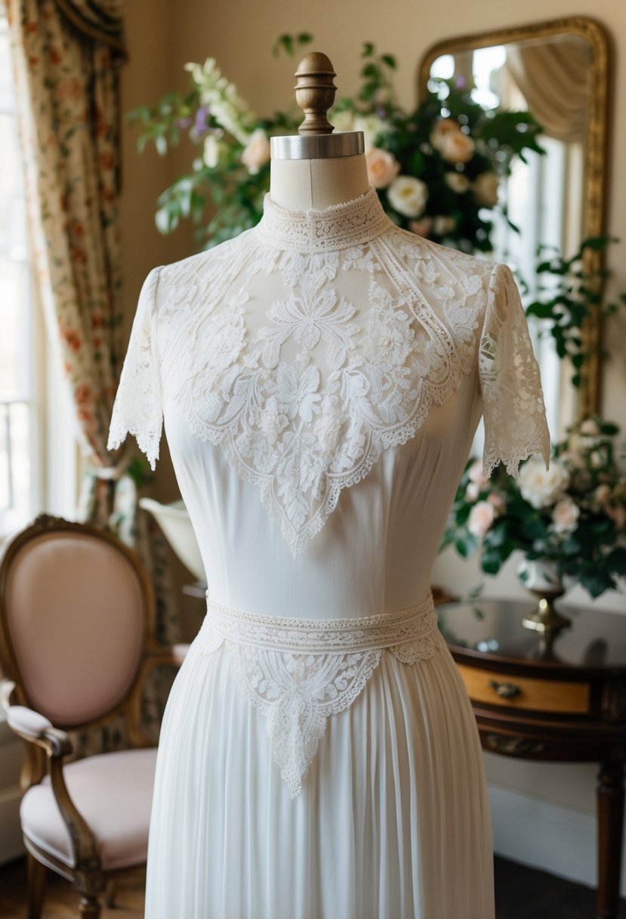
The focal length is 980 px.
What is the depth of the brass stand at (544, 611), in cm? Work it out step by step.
Endpoints: (522, 621), (570, 621)
True size ≈ 12.4 cm
Size in the image = 570 − 522 = 48 px
Distance from the camera = focal length × true size ÷ size in the image = 980 × 12.4 ÷ 48 = 253.2 cm
